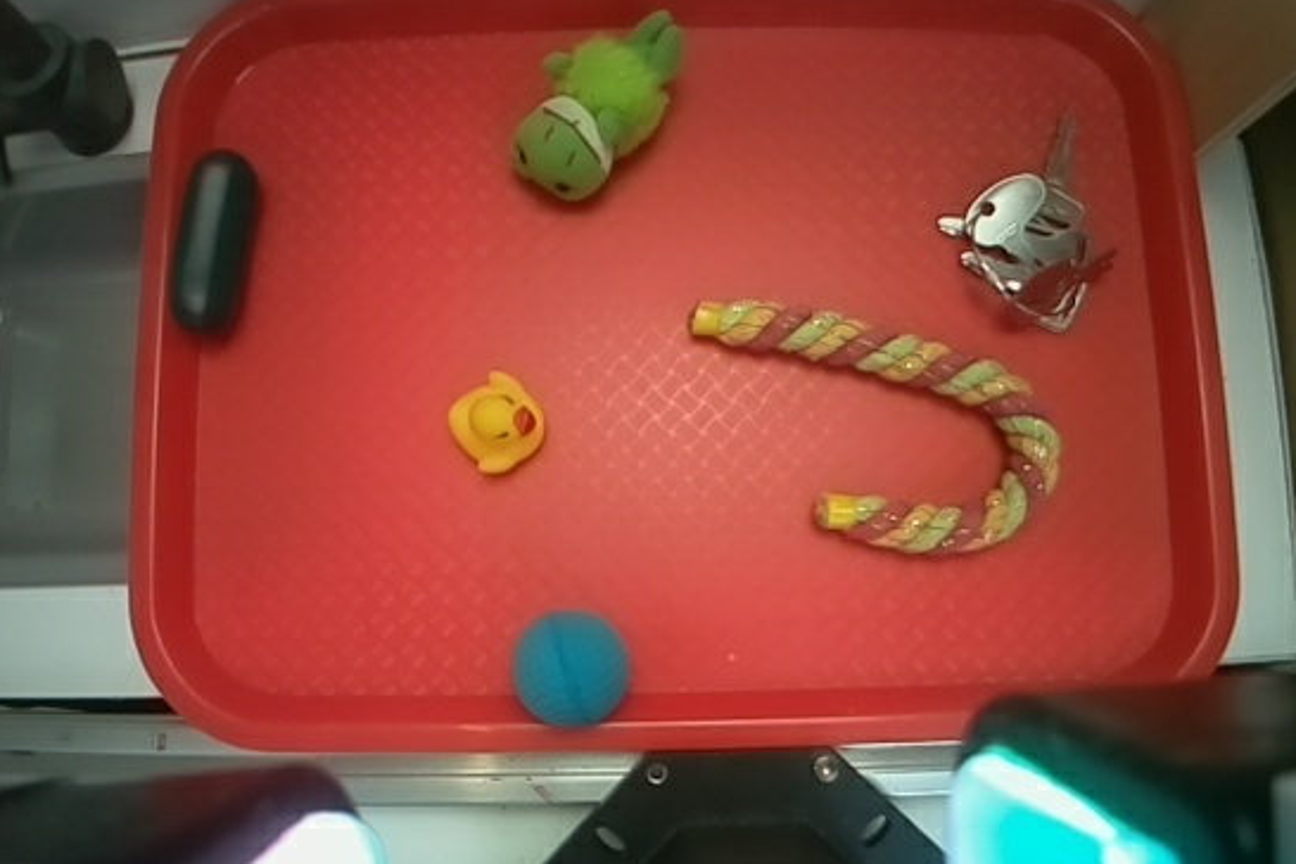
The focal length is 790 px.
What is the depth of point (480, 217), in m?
0.31
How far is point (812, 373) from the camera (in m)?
0.30
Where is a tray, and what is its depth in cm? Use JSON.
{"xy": [338, 582], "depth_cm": 29.5}
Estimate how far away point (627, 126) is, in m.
0.28
